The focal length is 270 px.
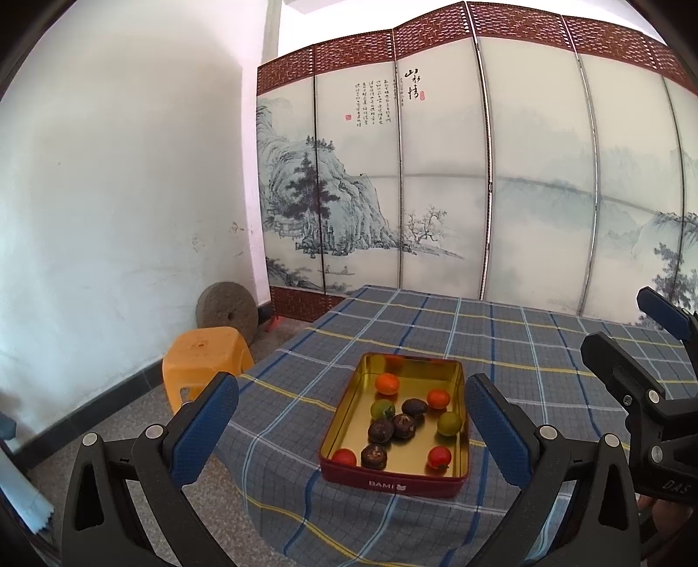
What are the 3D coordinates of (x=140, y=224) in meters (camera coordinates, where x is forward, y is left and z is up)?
(1.090, 1.133, 0.384)

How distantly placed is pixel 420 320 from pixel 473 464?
0.436 meters

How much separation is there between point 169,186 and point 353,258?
118.5cm

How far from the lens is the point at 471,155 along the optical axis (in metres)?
0.934

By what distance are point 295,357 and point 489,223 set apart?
36.03 inches

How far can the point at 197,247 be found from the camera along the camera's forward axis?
1.456 meters

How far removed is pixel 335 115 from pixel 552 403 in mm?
1572

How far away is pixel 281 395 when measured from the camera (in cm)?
43.4

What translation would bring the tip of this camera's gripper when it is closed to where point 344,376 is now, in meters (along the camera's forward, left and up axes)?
(0.351, 0.009, -0.116)

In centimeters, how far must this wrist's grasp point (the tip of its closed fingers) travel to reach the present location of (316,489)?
25.0

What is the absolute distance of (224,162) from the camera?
4.855 feet

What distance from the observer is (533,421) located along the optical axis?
0.322 metres

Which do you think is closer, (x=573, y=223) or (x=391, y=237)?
(x=573, y=223)

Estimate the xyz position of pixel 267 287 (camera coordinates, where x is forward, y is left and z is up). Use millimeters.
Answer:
(1936, 613, 60)

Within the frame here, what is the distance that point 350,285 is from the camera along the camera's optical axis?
1621 mm

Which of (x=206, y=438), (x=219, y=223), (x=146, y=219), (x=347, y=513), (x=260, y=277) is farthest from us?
(x=260, y=277)

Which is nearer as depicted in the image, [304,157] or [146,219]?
[146,219]

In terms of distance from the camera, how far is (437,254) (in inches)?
48.27

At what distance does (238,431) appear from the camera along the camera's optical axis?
0.348 metres

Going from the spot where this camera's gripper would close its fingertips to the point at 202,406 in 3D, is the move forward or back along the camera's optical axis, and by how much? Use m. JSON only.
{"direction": "back", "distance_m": 0.053}

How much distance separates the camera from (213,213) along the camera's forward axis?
1514 mm

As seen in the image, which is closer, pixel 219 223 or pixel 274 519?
pixel 274 519

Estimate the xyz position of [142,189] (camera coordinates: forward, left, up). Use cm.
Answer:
(104.5, 112.2, 57.0)

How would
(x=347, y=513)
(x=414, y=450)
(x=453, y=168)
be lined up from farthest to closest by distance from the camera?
(x=453, y=168) → (x=414, y=450) → (x=347, y=513)

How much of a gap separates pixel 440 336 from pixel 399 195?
0.930 m

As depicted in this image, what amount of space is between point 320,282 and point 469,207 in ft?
3.368

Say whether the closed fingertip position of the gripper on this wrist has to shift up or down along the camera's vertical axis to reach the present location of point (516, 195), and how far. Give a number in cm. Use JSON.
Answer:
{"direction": "up", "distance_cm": 43.5}
